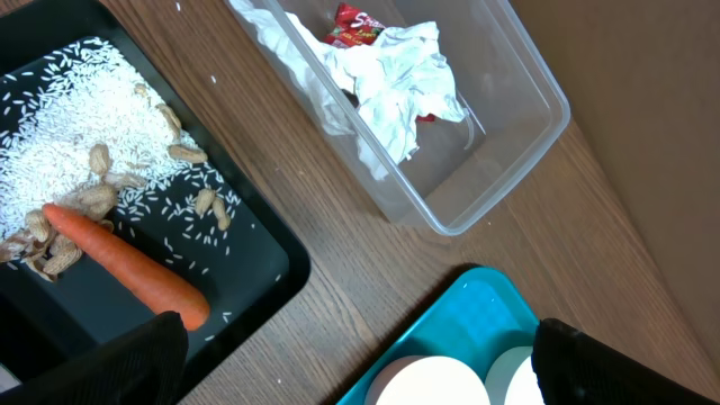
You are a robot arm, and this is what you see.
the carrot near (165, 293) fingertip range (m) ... 0.22
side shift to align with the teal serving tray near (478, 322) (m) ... right 0.13
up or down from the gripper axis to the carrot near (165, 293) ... down
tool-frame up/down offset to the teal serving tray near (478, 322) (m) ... down 0.22
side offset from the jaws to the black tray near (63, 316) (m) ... left 0.22
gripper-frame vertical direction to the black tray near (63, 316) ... down
